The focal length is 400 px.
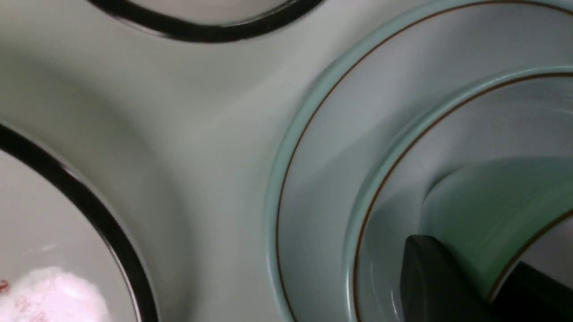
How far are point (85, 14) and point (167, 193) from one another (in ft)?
0.238

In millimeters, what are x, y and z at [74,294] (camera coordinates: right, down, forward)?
(-81, 49, 155)

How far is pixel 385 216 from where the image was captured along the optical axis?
167 mm

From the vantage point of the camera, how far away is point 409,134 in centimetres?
16.3

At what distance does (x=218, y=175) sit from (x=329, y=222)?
49 millimetres

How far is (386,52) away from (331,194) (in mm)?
60

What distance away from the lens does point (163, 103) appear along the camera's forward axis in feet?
0.514

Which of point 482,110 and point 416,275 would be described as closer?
point 416,275

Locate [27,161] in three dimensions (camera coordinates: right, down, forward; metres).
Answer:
(-0.083, -0.002, 0.130)

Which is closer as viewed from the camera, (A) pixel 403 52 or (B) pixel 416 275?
(B) pixel 416 275

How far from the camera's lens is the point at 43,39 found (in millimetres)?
147

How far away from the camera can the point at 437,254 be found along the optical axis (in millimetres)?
103

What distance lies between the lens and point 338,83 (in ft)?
0.517

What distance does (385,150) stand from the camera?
164mm

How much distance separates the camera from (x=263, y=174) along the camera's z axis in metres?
0.167

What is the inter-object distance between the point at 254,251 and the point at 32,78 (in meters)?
0.107

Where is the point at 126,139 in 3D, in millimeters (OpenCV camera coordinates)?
(-63, -10, 157)

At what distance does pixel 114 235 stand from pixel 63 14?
82 mm

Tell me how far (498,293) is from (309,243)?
0.277ft

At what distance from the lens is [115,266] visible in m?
0.144

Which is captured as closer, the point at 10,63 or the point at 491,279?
the point at 491,279
